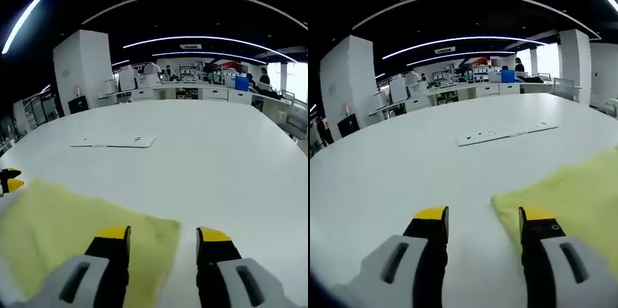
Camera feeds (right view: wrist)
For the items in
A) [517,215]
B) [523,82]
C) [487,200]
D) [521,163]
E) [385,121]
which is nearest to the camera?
[517,215]

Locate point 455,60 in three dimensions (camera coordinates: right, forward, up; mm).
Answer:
(-548, 5514, 4542)

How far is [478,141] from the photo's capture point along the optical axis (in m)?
0.310

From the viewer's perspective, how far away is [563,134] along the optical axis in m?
0.279

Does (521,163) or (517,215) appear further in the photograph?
(521,163)

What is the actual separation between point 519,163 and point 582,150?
0.510 feet

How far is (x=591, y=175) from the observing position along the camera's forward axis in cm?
14.6

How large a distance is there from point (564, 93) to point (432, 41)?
445.1 centimetres

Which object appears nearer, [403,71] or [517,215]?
[517,215]

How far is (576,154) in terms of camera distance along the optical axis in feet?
0.666

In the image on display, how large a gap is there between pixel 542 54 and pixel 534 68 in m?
0.900

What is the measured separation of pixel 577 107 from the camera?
1.581ft

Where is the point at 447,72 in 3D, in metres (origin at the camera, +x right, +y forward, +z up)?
(-0.881, 5.527, 3.770)

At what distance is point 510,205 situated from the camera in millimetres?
152

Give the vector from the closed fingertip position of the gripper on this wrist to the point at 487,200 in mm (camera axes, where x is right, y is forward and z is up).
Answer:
(15, 45, -15)

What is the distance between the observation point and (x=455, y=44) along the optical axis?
447.5 cm

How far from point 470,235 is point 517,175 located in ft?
0.388

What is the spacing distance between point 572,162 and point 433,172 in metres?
0.256

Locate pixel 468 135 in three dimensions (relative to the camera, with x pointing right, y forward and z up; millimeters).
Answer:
(12, 353, 50)

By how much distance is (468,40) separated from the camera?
4.272 metres

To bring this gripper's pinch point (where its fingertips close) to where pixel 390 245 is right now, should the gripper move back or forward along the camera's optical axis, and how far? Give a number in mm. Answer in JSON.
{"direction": "back", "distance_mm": 70}

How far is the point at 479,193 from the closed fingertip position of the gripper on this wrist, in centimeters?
6.0

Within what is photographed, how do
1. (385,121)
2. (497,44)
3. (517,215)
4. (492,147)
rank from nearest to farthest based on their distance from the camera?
(517,215) < (492,147) < (385,121) < (497,44)

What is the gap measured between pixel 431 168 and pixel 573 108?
67.4 cm

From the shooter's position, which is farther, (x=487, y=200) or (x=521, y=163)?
(x=521, y=163)

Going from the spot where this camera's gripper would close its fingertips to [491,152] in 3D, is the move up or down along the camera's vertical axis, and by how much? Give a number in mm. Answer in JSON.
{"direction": "up", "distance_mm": 51}

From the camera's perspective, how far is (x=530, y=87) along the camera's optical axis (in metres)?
2.397
